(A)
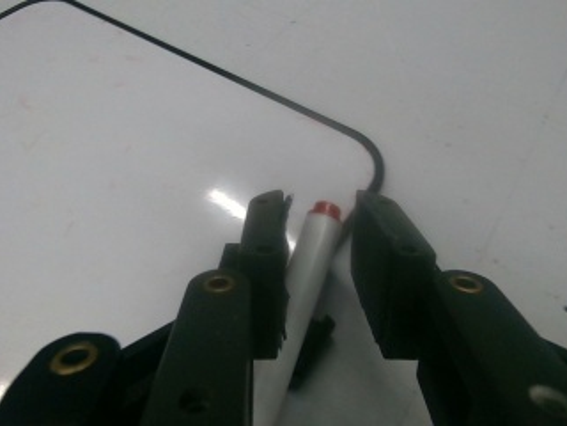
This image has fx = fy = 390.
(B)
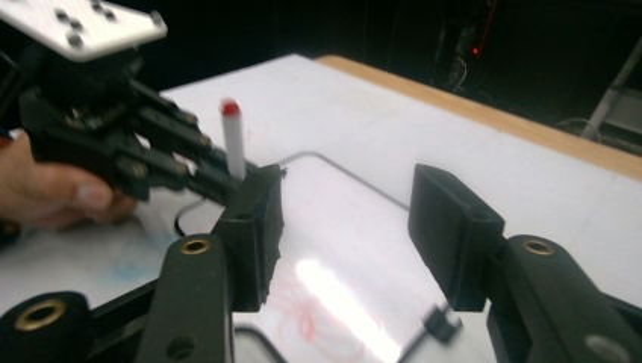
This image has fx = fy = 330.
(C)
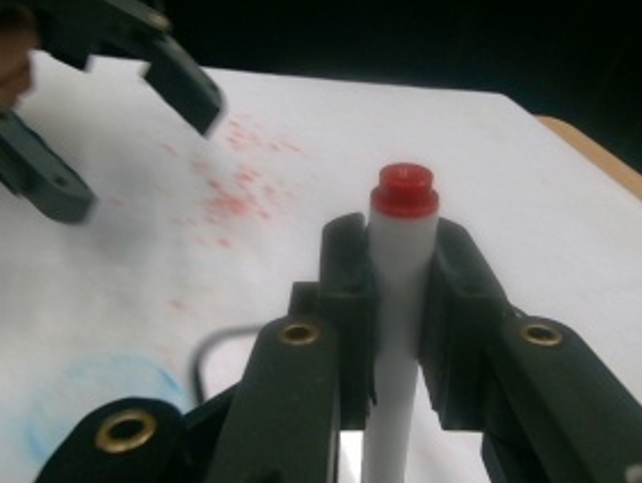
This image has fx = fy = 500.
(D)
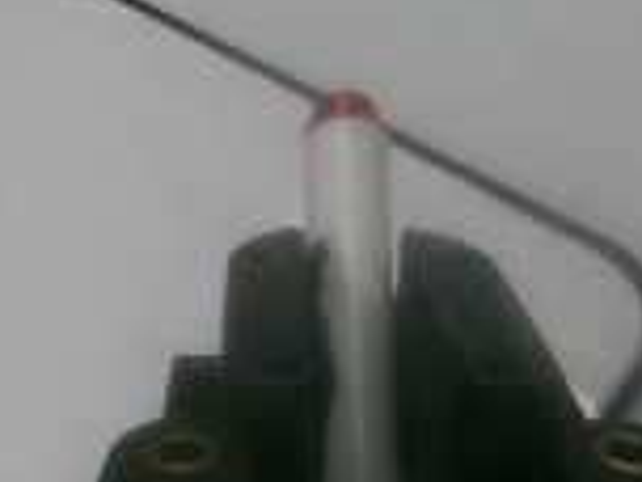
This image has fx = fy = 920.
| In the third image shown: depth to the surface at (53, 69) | 13.5 in. |
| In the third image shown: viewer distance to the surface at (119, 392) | 6.7 in. |
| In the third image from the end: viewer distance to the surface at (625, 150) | 49.8 in. |
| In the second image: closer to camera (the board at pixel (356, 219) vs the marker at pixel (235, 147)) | The marker. |
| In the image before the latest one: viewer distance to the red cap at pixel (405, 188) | 3.3 in. |
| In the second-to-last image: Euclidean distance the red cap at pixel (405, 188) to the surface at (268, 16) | 45.5 in. |
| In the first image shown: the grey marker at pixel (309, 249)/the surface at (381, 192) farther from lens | The surface at (381, 192). |
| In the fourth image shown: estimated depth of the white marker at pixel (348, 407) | 3.8 in. |
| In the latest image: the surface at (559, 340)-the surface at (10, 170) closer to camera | The surface at (559, 340). |
